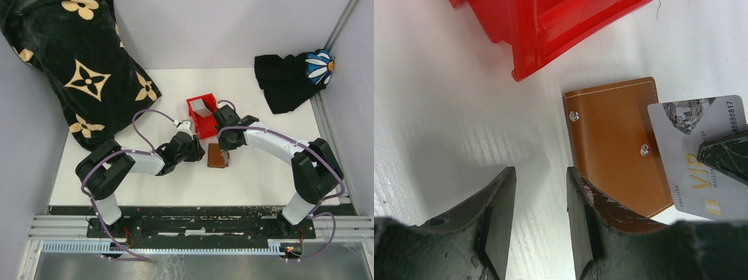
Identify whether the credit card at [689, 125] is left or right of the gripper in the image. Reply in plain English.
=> Right.
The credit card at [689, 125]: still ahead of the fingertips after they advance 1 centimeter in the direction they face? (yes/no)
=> Yes.
